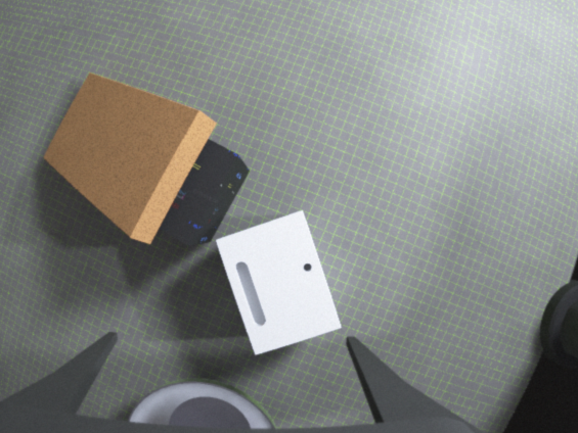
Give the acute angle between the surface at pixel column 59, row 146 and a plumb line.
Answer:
around 61 deg
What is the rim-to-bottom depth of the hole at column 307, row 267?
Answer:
around 10mm
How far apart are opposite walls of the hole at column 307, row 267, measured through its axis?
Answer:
around 6mm
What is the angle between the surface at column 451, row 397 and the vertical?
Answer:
around 90 deg
